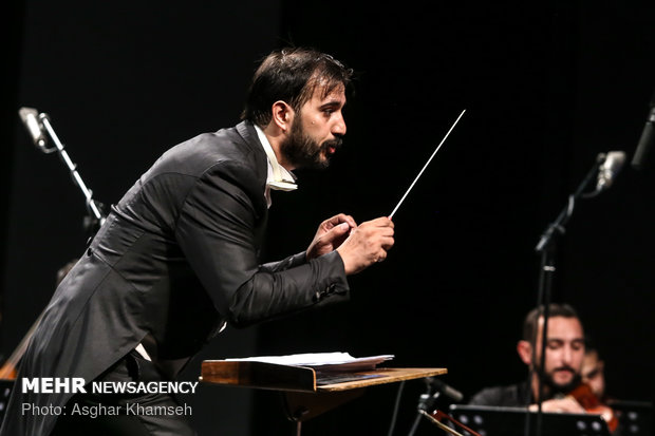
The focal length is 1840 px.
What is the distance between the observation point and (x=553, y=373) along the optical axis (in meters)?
9.07

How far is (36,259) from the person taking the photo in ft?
30.6

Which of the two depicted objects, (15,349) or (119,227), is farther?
(15,349)

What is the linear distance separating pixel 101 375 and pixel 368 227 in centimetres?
69

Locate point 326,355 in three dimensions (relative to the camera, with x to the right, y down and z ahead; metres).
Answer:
(0.00, 0.30, 4.06)

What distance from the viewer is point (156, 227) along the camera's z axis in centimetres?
414

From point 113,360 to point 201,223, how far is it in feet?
1.16

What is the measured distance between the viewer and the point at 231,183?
13.5ft

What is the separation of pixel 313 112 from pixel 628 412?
4293mm

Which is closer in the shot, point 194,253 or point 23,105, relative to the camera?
point 194,253

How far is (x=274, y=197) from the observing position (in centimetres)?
846

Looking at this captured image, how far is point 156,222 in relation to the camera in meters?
4.15

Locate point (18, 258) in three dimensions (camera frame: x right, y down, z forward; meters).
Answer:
(-1.57, 0.20, 9.34)

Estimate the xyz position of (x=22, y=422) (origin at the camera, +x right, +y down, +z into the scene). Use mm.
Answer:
(-689, 463, 4152)

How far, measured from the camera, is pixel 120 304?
4090mm

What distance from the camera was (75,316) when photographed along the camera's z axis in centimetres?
406

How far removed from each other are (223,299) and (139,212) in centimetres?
42

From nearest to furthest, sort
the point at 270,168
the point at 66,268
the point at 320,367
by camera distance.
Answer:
1. the point at 320,367
2. the point at 270,168
3. the point at 66,268

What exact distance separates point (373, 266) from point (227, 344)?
3.12ft

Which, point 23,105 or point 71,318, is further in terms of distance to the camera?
point 23,105

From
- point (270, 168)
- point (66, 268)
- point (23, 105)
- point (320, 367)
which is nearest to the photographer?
point (320, 367)

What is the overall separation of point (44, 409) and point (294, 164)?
3.41 ft

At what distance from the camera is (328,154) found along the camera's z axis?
15.4ft
